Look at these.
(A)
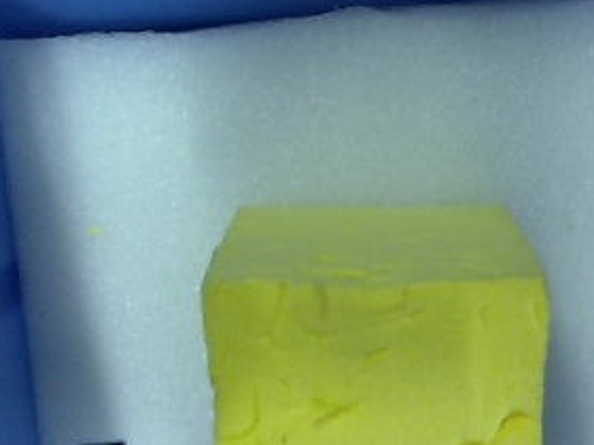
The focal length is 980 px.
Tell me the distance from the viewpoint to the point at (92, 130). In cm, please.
About 22.8 cm.
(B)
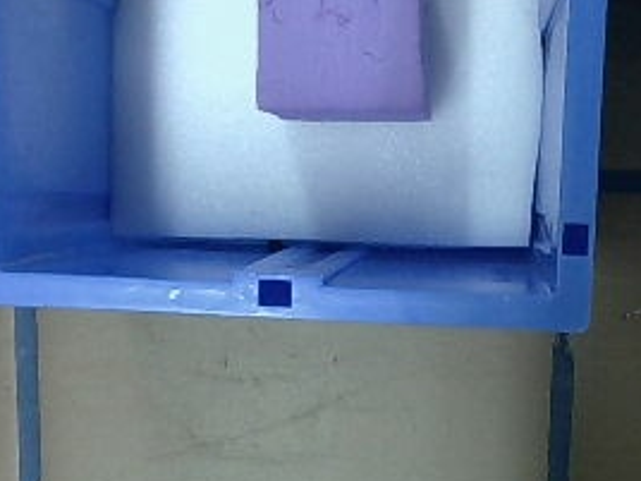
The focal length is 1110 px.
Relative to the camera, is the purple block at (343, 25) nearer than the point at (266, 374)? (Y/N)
Y.
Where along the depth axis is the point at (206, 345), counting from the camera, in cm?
About 50.6 cm.
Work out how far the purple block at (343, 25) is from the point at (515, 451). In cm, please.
About 20.6 cm.
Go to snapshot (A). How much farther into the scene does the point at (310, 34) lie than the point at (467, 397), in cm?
About 4.9 cm.
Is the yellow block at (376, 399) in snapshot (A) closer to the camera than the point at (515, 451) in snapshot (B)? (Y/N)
Y.
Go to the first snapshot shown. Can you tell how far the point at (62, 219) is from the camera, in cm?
About 23.3 cm.
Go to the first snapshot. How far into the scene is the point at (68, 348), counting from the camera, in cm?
About 23.9 cm.
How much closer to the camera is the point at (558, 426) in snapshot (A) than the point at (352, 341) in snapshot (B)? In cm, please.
26.1 cm.
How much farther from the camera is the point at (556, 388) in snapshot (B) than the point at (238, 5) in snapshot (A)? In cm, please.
26.2 cm.
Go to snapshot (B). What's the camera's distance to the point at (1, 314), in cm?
About 52.0 cm.
